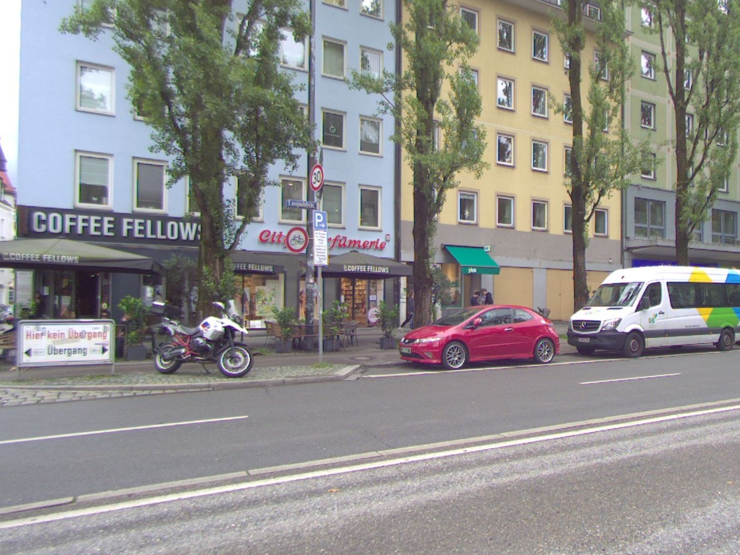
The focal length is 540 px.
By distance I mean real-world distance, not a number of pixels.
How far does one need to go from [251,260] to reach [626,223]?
2280cm

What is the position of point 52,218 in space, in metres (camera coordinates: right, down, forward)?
(-10.25, -1.84, 19.21)

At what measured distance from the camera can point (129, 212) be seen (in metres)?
20.1

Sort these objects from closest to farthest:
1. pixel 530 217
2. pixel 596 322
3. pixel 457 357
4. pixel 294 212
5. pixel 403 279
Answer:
1. pixel 457 357
2. pixel 596 322
3. pixel 294 212
4. pixel 403 279
5. pixel 530 217

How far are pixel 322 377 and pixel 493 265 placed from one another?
50.6 ft

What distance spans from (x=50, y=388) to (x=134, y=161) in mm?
12597

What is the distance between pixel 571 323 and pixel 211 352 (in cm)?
971

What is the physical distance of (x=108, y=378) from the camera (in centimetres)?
1003

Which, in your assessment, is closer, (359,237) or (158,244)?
(158,244)

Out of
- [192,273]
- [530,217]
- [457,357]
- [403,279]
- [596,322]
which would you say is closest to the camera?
[457,357]

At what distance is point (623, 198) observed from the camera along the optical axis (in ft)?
98.1

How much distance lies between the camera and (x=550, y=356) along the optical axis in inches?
538

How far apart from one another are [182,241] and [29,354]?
34.6ft

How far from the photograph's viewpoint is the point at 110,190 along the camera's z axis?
19951mm

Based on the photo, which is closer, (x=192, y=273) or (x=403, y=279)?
(x=192, y=273)

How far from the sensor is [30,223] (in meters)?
19.0

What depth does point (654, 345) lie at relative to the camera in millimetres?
16467

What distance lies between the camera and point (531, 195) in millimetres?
27513

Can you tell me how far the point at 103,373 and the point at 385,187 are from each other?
51.3ft

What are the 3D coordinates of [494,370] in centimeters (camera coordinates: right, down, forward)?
(259, 183, 1096)

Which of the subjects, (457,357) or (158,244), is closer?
(457,357)

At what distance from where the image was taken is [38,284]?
2141cm

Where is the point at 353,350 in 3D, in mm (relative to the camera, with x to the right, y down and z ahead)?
(-411, 1925, 15163)
